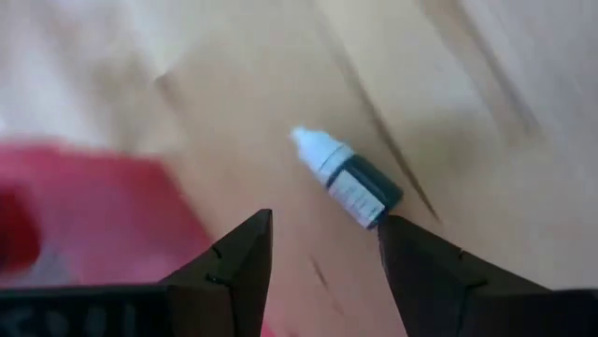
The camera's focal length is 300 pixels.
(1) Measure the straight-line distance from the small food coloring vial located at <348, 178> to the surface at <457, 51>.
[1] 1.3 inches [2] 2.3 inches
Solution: 2
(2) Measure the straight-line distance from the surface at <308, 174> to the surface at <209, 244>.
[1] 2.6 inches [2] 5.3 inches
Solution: 1
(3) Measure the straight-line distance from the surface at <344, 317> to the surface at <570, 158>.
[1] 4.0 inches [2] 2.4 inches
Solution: 1
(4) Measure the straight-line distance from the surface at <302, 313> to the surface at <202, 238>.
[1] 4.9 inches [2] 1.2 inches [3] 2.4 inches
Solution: 3
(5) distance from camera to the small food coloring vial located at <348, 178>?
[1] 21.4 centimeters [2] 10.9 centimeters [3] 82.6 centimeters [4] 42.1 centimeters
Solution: 2
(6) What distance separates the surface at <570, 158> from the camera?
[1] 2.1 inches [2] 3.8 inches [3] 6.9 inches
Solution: 2
